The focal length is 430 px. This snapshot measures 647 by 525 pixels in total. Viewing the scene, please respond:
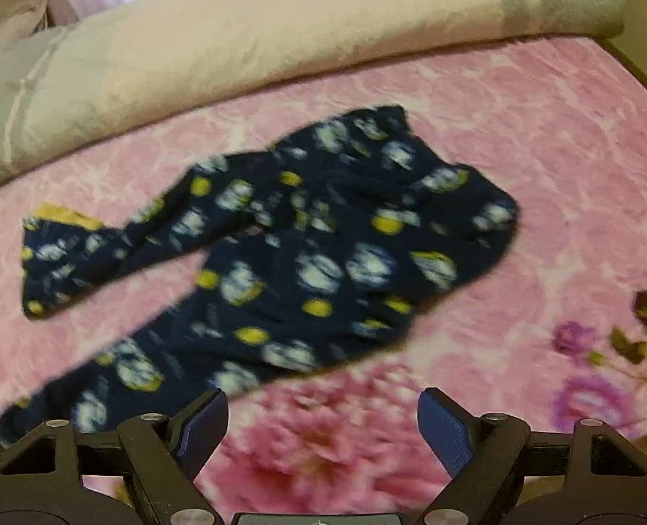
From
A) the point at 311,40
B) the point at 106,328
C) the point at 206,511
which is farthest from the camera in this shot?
the point at 311,40

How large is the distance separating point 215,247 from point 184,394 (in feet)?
0.614

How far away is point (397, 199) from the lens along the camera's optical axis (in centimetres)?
52.0

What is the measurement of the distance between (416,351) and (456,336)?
0.046 meters

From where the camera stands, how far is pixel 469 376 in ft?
1.365

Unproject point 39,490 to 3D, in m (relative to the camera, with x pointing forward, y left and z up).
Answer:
(0.056, 0.048, -0.038)

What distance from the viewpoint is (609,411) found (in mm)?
365

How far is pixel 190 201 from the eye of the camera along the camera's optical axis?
23.74 inches

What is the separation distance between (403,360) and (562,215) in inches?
11.43

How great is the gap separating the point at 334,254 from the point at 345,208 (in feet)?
0.201

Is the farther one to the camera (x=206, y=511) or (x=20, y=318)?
(x=20, y=318)

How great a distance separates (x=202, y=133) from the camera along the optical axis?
753 millimetres

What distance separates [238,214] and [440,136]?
32.5 cm

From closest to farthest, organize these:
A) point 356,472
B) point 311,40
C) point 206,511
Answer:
point 206,511 < point 356,472 < point 311,40

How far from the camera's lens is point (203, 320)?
49.2cm

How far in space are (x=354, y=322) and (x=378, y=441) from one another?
124 mm

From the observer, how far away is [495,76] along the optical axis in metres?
0.716

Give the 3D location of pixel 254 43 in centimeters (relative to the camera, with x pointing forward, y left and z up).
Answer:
(74.6, 12.2, 40.8)

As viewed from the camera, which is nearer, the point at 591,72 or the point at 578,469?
the point at 578,469

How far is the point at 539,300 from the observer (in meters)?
0.452

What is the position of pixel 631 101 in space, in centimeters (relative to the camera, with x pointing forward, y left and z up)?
(64.0, -57.2, 31.3)

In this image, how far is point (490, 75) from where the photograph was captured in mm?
722

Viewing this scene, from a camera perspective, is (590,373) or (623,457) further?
(590,373)
